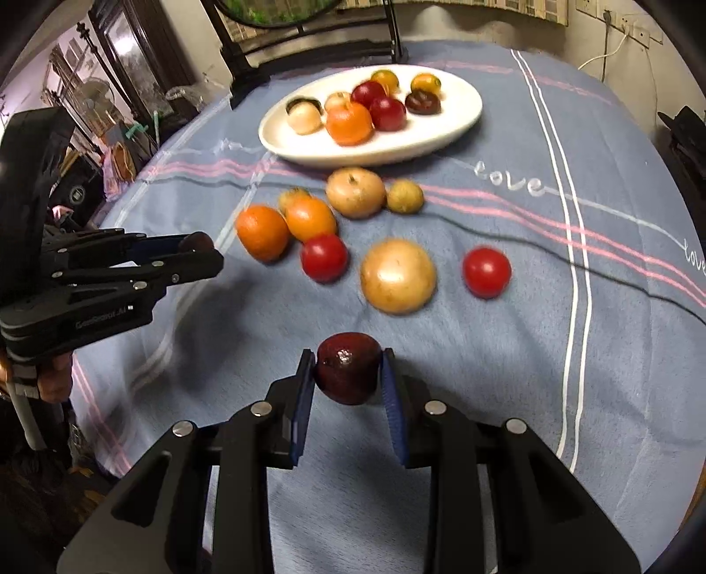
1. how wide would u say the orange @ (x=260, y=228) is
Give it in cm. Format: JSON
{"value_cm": 3.6}
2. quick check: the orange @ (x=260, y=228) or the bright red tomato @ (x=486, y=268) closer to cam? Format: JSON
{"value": "bright red tomato"}
